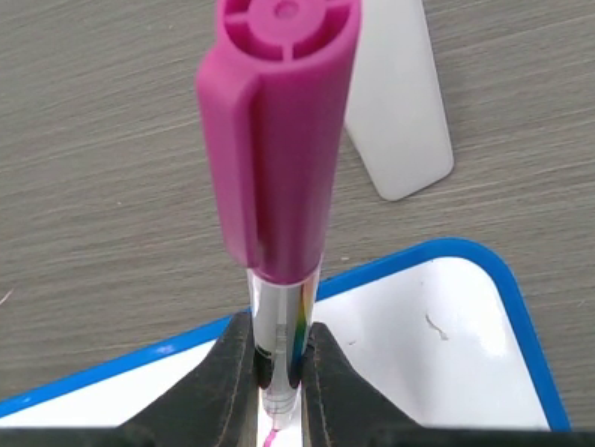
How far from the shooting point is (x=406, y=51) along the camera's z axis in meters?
0.239

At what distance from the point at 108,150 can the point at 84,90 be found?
2.80 inches

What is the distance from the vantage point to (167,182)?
40.7cm

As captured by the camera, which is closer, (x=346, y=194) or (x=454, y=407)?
(x=454, y=407)

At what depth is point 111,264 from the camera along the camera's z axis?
39.4 cm

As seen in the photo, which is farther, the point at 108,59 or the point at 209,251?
the point at 108,59

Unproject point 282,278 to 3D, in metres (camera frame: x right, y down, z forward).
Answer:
(-0.002, 0.007, 0.077)

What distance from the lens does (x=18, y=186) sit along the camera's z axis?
45.7cm

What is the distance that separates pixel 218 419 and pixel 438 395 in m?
0.117

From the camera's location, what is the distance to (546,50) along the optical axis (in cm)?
35.1

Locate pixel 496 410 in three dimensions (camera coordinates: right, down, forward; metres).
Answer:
(0.061, 0.057, 0.175)

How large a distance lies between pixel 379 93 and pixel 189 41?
9.79 inches

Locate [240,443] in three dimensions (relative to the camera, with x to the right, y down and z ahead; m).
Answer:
(-0.008, 0.030, 0.078)

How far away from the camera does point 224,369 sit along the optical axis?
4.08 inches

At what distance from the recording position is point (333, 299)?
191mm

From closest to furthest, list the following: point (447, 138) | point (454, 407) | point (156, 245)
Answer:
1. point (454, 407)
2. point (447, 138)
3. point (156, 245)

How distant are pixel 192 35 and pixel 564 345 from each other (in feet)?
1.125

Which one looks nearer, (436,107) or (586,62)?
(436,107)

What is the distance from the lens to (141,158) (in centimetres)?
42.5

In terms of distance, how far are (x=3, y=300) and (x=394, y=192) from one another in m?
0.287

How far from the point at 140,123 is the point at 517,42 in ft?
0.865

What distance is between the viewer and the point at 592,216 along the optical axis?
11.87 inches

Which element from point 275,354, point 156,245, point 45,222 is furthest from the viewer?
point 45,222
